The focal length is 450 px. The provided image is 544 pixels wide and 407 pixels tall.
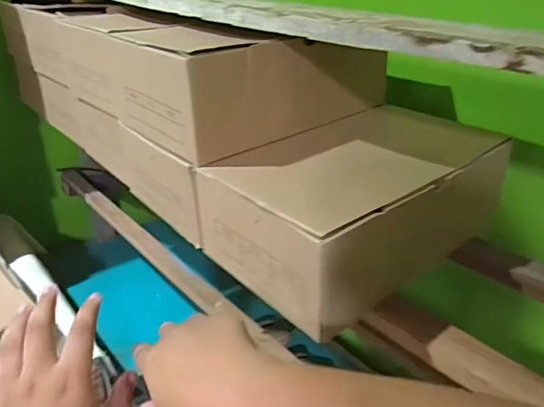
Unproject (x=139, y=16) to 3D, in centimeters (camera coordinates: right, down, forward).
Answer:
(-21.1, -29.7, 72.1)

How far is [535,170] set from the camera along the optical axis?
2.123ft

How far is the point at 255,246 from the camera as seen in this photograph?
44.3 centimetres

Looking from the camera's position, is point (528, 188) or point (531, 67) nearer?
point (531, 67)

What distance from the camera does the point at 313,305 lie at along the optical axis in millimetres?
387

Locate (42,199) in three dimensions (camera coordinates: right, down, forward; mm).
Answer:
(-668, -11, 1314)

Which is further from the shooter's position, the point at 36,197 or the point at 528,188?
the point at 36,197

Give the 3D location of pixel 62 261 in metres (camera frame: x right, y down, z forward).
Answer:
(-0.629, 0.175, 1.350)

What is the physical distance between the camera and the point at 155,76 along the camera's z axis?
48.3cm

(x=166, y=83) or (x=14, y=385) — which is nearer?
(x=14, y=385)

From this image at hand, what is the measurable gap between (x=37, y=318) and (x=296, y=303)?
210 mm

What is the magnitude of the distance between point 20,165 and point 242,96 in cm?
104.0

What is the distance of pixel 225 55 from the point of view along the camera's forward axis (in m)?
0.448

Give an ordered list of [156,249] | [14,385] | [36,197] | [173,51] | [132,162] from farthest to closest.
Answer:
1. [36,197]
2. [156,249]
3. [132,162]
4. [173,51]
5. [14,385]

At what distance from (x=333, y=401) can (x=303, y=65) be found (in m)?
0.376

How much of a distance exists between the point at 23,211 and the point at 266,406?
4.216 feet

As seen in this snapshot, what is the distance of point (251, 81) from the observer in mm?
483

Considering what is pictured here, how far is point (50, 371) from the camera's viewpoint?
29.8 cm

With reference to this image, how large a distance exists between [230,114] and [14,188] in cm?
106.8

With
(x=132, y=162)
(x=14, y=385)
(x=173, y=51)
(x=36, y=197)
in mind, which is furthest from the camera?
(x=36, y=197)

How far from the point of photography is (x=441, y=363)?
0.395 m

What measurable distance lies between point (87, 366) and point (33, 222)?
3.829 ft

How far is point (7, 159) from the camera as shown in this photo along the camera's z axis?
126.4 cm
